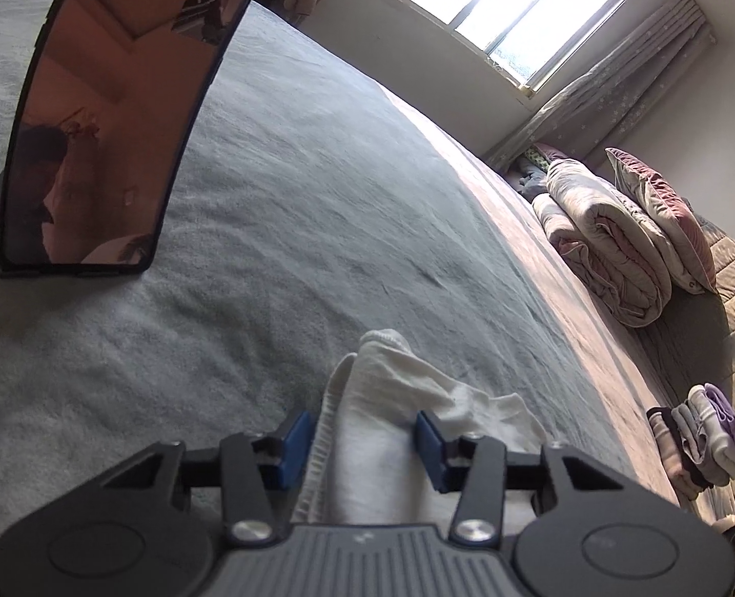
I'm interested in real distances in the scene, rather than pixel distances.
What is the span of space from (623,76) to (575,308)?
2240 mm

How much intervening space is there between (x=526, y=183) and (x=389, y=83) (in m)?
1.087

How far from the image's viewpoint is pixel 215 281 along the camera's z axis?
174mm

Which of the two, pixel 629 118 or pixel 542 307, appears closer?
pixel 542 307

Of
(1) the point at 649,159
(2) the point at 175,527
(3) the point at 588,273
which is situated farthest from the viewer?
(1) the point at 649,159

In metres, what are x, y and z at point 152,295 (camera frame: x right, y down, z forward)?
(-0.093, -0.003, 0.149)

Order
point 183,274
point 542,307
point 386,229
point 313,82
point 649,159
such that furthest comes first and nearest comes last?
point 649,159 → point 313,82 → point 542,307 → point 386,229 → point 183,274

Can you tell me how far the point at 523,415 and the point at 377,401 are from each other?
0.125 meters

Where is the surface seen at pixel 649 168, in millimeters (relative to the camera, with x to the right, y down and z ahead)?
(1107, -539, 1148)

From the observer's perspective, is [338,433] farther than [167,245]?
No

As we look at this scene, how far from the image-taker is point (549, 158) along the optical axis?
73.50 inches

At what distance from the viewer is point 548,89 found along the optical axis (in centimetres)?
207.6

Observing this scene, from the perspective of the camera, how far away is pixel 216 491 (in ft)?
0.338

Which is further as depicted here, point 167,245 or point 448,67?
point 448,67

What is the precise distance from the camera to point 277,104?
41.4 centimetres

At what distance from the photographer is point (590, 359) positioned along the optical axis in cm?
54.0

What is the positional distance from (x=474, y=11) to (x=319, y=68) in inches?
79.40

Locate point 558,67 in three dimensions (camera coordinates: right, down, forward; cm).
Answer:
(126.0, -156.4, 198.1)

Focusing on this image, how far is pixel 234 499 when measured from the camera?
0.065m

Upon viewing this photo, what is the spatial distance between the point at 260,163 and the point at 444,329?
0.191 metres

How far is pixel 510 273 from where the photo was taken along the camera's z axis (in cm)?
53.3

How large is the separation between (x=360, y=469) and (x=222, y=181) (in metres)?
0.196

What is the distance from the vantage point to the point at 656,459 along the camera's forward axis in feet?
1.608
